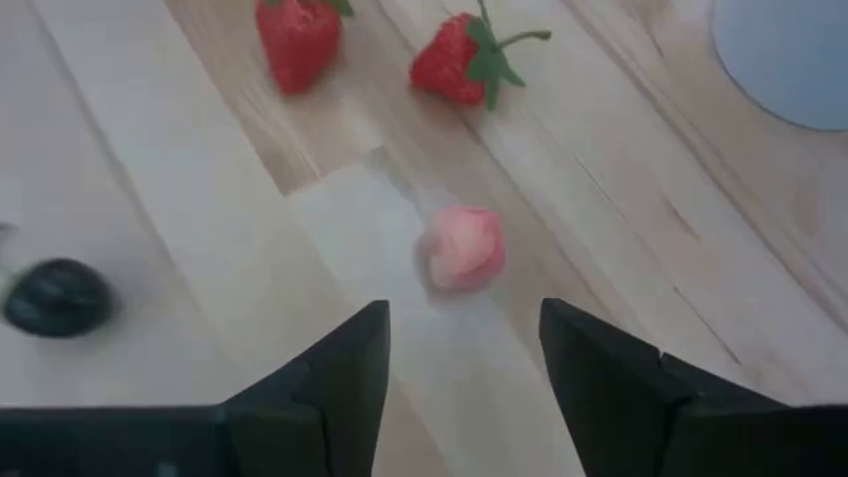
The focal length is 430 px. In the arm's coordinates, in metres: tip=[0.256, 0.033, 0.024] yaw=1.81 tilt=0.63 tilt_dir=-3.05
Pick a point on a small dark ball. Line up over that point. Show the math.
Small dark ball: pixel (57, 305)
Where the gripper would land: (440, 327)
Gap right in the image: about -0.115 m
Gap up in the image: about 0.003 m
Image right, in the arm's axes = (cos(yaw), sin(yaw)) = (cos(1.81), sin(1.81)) = (-0.237, 0.972)
Image up, in the arm's axes = (-sin(yaw), cos(yaw)) = (-0.972, -0.237)
Move = gap right * image right + gap up * image up = -0.115 * (-0.237, 0.972) + 0.003 * (-0.972, -0.237) = (0.024, -0.112) m
New position = tip + move = (0.256, 0.033) + (0.024, -0.112) = (0.280, -0.079) m
Distance to move = sqrt(0.024^2 + (-0.112)^2) = 0.115 m
Lined up before the move (within 0.02 m)? 0.115 >= 0.02, so no
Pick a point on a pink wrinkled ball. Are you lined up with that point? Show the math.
Pink wrinkled ball: pixel (464, 237)
Where the gripper would land: (440, 327)
Gap right in the image: about 0.005 m
Gap up in the image: about 0.028 m
Image right, in the arm's axes = (cos(yaw), sin(yaw)) = (cos(1.81), sin(1.81)) = (-0.237, 0.972)
Image up, in the arm's axes = (-sin(yaw), cos(yaw)) = (-0.972, -0.237)
Move = gap right * image right + gap up * image up = 0.005 * (-0.237, 0.972) + 0.028 * (-0.972, -0.237) = (-0.028, -0.002) m
New position = tip + move = (0.256, 0.033) + (-0.028, -0.002) = (0.228, 0.031) m
Distance to move = sqrt((-0.028)^2 + (-0.002)^2) = 0.028 m
Lined up (within 0.02 m)? 0.028 >= 0.02, so no
